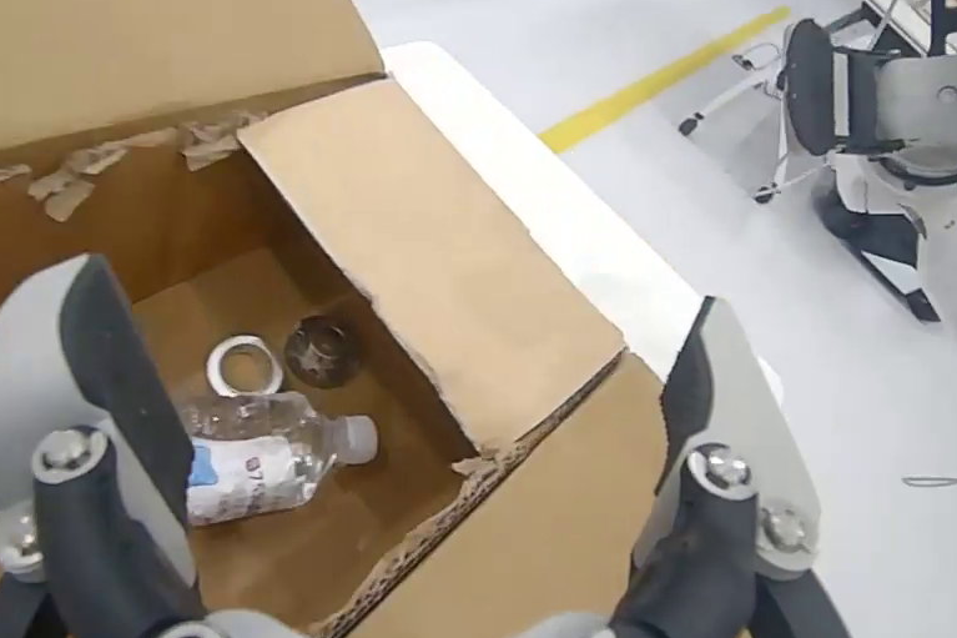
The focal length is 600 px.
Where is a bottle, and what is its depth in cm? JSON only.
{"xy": [261, 453], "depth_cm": 33.2}
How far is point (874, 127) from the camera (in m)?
0.271
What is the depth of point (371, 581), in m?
0.228
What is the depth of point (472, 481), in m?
0.264
